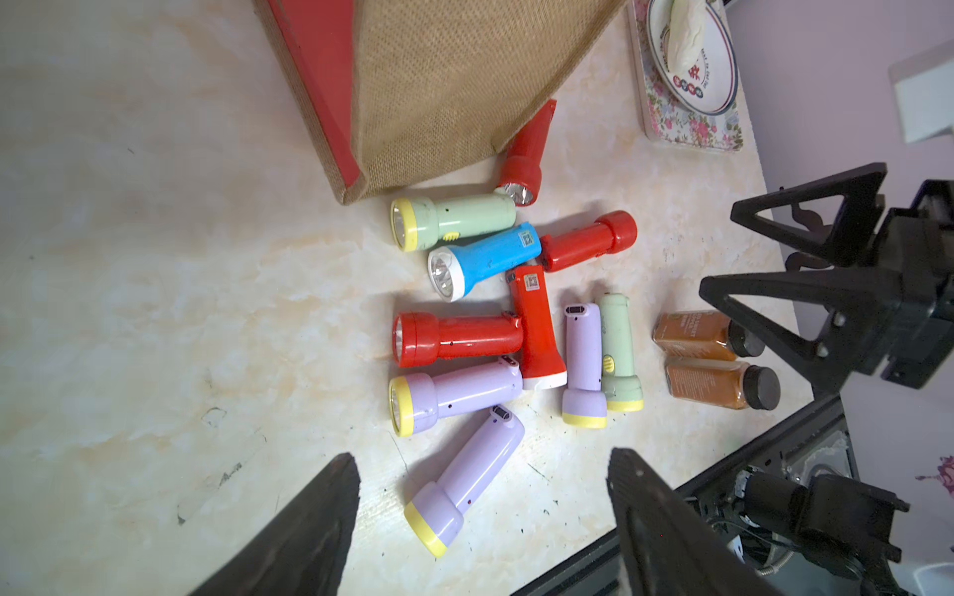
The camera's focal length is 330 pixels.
To reach the red flashlight seen at x=607, y=237, the hand has to go right.
Distance from the claw tips to the lilac flashlight seen at x=584, y=400 is estimated at 27 cm.
The forward offset of the red flashlight seen at x=607, y=237 from the gripper's fingertips along the gripper's axis is 30 cm.
